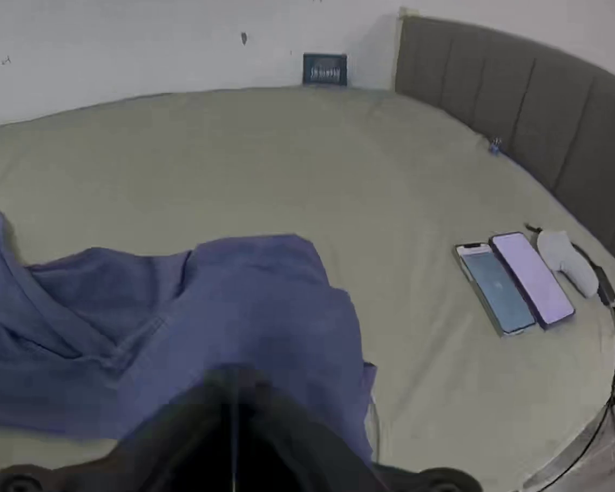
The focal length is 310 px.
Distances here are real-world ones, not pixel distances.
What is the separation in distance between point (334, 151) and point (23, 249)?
1.884 ft

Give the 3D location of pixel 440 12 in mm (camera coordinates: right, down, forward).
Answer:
(633, -958, 998)

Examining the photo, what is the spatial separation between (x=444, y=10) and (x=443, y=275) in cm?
127.9

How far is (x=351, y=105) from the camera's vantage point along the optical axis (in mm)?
872

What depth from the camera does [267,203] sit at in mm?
438

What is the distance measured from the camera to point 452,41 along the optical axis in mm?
719

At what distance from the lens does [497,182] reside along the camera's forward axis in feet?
1.81

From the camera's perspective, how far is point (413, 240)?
1.360 ft

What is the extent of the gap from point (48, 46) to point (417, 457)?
4.721ft

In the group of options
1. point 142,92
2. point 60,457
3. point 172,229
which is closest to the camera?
point 60,457

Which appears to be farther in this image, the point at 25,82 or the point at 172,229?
the point at 25,82

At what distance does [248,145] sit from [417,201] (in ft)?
1.14

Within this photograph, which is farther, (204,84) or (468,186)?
(204,84)

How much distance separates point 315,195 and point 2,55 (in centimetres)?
133.1

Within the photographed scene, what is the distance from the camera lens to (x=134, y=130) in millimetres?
639

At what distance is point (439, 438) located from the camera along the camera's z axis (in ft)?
0.72

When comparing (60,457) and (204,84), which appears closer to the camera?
(60,457)

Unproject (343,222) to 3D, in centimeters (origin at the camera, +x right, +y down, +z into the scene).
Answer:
(5.0, -3.2, 42.5)

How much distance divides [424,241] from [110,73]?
1.15 meters

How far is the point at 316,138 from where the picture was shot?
649 mm

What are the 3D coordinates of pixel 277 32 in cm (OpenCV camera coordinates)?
(-7.2, -77.0, 93.4)

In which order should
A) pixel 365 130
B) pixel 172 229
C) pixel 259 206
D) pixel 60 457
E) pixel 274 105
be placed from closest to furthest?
pixel 60 457 < pixel 172 229 < pixel 259 206 < pixel 365 130 < pixel 274 105

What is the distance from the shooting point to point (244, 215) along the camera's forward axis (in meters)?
0.41
